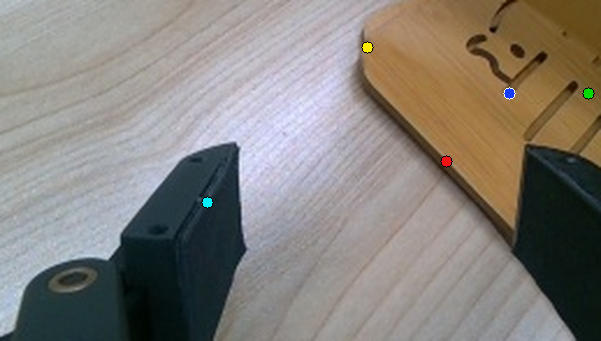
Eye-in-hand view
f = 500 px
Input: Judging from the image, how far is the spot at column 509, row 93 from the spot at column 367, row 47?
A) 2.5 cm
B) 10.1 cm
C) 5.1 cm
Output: C
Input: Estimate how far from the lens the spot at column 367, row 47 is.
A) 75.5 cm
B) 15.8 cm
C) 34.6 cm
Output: B
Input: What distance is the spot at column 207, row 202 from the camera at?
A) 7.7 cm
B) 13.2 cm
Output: A
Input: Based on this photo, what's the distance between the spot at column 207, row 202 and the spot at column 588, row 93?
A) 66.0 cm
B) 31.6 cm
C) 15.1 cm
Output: C
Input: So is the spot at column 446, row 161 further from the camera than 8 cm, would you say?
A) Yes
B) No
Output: A
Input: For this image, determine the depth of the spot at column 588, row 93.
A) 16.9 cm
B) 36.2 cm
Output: A
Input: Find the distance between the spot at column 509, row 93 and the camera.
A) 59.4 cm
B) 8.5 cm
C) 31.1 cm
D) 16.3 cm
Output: D
